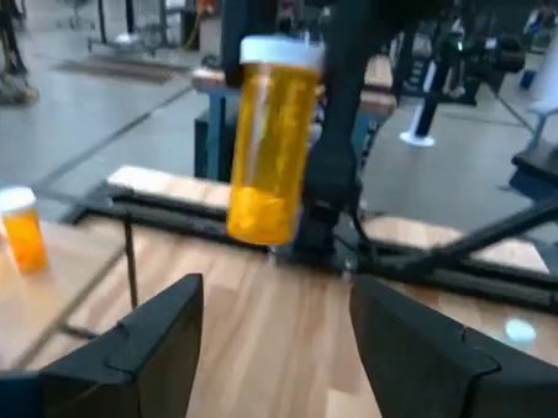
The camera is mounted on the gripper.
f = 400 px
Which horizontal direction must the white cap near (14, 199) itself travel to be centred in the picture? Right.
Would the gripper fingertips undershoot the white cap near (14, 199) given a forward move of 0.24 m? No.
